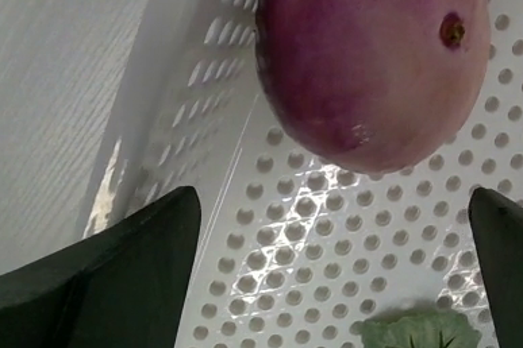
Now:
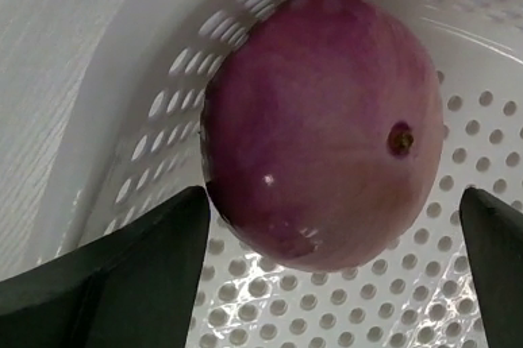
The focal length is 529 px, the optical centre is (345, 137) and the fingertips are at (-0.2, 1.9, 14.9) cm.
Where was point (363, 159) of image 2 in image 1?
[417, 47]
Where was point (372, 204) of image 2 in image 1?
[426, 93]
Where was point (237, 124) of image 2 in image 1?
[294, 14]
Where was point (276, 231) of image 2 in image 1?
[331, 123]
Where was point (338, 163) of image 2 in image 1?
[392, 50]
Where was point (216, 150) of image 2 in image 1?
[273, 42]
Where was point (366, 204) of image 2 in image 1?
[421, 93]
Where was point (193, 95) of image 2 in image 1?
out of view
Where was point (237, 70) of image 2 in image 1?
out of view
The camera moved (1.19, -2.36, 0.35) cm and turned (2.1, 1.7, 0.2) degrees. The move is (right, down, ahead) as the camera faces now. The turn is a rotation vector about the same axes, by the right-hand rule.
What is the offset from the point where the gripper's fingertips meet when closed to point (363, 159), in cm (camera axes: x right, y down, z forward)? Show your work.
Match in image 1: (417, 47)
Lens distortion: small
Without the rotation = (417, 47) rotated by (-2.1, -1.7, -0.2) degrees = (400, 67)
Parallax in y = 67 - 159 = -92 px
Pixels from centre = 67 - 137 = -70 px
Depth = (focal length * move down - pixels from centre * move ahead) / parallax = (529 * (-2.36) - (-70) * 0.35) / (-92) = (-1248.44 - (-24.5)) / (-92) = -1223.94 / (-92) = 13.3 cm
Right of the camera = (x - centre x) * depth / focal length = (363 - 345) * 13.3 / 529 = 0.5 cm
Down from the camera = (y - centre y) * depth / focal length = (159 - 137) * 13.3 / 529 = 0.6 cm
From the fingertips = (right, down, depth) - fingertips = (0.5, 0.6, 13.3) - (-0.2, 1.9, 14.9) = (0.7, -1.3, -1.6) cm
Between the fingers? no
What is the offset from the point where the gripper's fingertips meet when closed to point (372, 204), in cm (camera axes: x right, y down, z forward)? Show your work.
Match in image 1: (426, 93)
Lens distortion: small
Without the rotation = (426, 93) rotated by (-2.1, -1.7, -0.2) degrees = (410, 112)
Parallax in y = 112 - 204 = -92 px
Pixels from centre = 112 - 137 = -25 px
Depth = (focal length * move down - pixels from centre * move ahead) / parallax = (529 * (-2.36) - (-25) * 0.35) / (-92) = (-1248.44 - (-8.75)) / (-92) = -1239.69 / (-92) = 13.5 cm
Right of the camera = (x - centre x) * depth / focal length = (372 - 345) * 13.5 / 529 = 0.7 cm
Down from the camera = (y - centre y) * depth / focal length = (204 - 137) * 13.5 / 529 = 1.7 cm
From the fingertips = (right, down, depth) - fingertips = (0.7, 1.7, 13.5) - (-0.2, 1.9, 14.9) = (0.9, -0.2, -1.4) cm
Between the fingers? maybe
